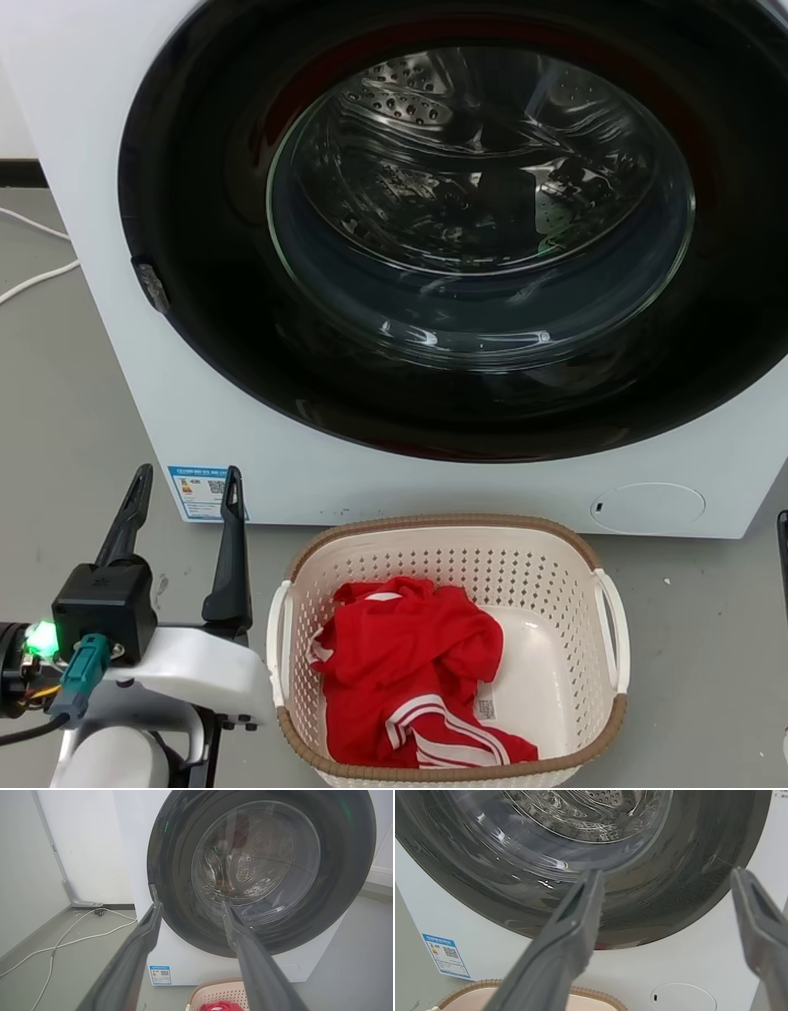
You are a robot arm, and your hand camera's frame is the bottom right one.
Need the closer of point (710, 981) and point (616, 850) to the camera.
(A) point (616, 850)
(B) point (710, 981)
(A)

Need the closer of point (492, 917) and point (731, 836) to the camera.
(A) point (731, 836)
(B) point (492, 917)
(A)

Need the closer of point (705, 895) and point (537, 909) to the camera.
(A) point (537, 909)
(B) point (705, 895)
(B)

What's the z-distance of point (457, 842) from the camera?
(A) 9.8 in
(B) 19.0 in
(B)

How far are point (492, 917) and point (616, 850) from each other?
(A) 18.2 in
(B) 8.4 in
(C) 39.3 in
(B)

